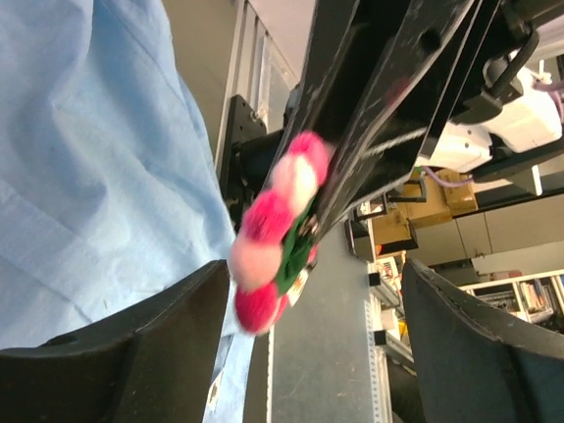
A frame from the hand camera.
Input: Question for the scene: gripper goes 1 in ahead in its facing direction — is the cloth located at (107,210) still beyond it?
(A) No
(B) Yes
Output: (B)
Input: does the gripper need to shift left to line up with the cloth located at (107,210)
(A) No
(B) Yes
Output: (B)
